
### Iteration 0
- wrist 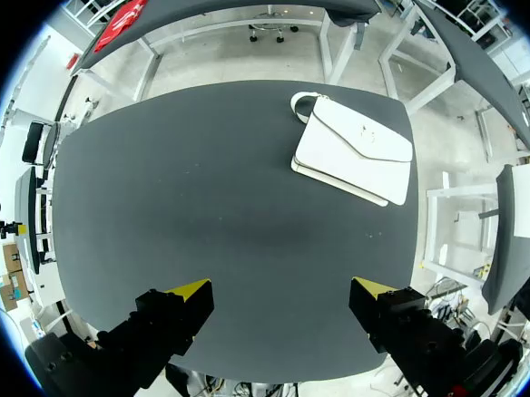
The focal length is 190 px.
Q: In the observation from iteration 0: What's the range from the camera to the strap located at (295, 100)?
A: roughly 30.9 centimeters

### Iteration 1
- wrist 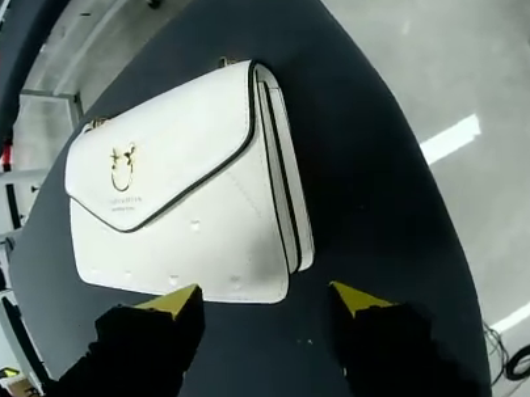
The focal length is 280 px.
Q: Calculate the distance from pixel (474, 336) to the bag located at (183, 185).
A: roughly 22.0 centimeters
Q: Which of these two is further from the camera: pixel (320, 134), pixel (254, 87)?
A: pixel (320, 134)

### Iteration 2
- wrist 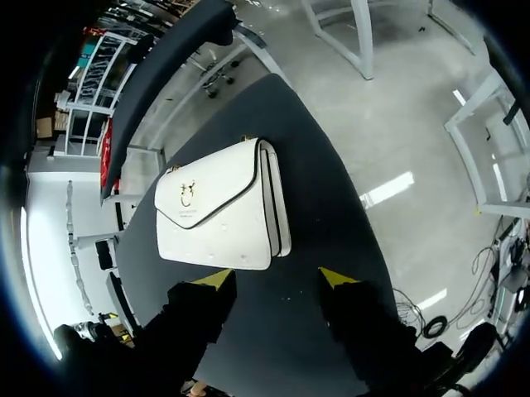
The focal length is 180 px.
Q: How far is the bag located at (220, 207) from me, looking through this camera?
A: roughly 17.0 centimeters
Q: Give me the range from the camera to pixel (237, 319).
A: roughly 24.7 centimeters

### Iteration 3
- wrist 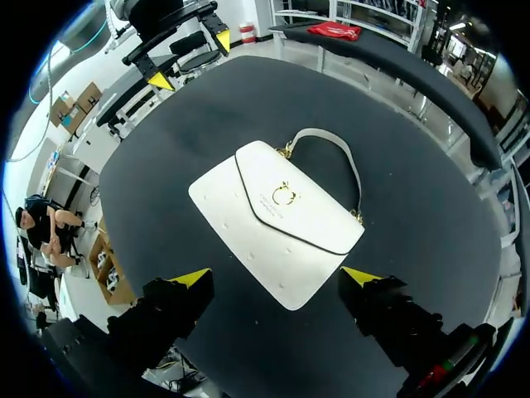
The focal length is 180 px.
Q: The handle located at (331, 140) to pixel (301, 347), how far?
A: roughly 34.1 centimeters
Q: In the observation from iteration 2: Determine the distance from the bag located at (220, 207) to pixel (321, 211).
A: roughly 10.7 centimeters
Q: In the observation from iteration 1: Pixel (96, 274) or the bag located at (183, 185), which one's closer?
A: the bag located at (183, 185)
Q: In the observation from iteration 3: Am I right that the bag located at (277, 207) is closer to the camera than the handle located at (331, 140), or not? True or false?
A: true
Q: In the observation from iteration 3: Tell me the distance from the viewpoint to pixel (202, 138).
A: roughly 32.5 centimeters
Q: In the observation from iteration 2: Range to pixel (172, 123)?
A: roughly 157.2 centimeters
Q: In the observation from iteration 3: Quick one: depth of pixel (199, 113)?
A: roughly 35.8 centimeters
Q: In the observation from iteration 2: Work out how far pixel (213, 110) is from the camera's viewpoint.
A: roughly 126.8 centimeters
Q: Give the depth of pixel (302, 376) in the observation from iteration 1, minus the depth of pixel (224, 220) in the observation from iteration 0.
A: -13.7 centimeters
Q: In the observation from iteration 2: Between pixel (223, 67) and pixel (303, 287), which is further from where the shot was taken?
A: pixel (223, 67)
